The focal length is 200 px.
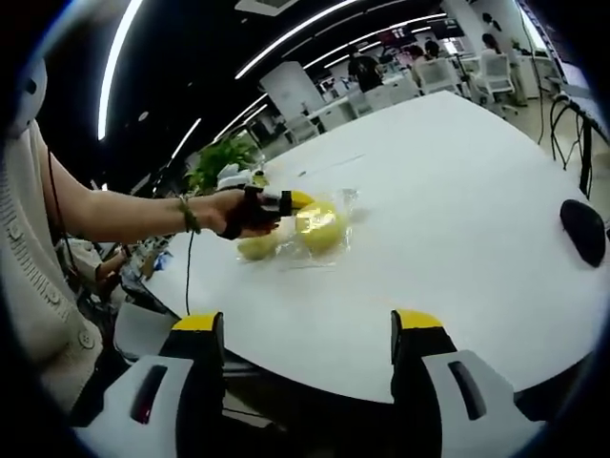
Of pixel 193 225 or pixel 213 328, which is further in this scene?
pixel 193 225

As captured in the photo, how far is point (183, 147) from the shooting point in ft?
15.225

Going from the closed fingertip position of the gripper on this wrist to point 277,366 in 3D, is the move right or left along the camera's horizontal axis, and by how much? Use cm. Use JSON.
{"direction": "left", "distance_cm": 4.7}

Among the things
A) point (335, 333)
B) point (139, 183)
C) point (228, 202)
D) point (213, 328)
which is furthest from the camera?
point (139, 183)

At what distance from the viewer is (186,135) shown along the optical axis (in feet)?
14.652

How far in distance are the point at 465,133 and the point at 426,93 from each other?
2319 mm

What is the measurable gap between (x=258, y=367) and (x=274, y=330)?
6.1 centimetres

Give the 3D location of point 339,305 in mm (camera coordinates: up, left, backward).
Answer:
(-98, -41, -231)

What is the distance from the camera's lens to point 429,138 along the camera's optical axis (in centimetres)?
40.9

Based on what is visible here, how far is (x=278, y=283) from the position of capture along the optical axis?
329 millimetres

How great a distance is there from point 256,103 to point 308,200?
5.582m

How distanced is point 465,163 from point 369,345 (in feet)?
1.127

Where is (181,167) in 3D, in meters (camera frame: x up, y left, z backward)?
(1.666, 3.585, -4.812)

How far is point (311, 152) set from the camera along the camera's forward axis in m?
0.932

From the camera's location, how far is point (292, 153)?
3.924 feet

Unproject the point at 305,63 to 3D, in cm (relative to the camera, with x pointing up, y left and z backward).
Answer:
(463.2, 3.0, -439.1)

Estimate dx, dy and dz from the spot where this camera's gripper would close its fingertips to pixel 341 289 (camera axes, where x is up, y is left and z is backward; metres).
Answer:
(-0.028, -0.034, -0.122)

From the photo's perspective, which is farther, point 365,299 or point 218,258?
point 218,258

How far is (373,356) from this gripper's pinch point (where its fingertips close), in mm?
97

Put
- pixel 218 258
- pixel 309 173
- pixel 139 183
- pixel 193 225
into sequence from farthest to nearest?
pixel 139 183 → pixel 309 173 → pixel 218 258 → pixel 193 225

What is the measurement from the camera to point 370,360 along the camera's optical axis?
158 millimetres

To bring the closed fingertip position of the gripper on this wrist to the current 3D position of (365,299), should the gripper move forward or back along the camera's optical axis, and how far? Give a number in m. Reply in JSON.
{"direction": "forward", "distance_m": 0.091}

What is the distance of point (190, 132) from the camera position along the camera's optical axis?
14.548 ft

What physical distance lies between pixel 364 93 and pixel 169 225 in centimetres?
294.5

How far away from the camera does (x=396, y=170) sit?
0.391 m

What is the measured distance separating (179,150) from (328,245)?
6.041 metres

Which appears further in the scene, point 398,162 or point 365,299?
point 398,162
